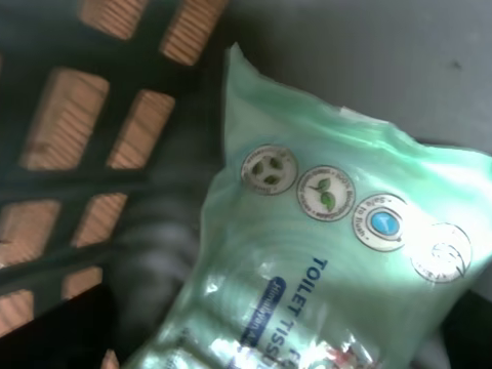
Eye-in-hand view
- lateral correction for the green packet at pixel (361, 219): Right 23 millimeters
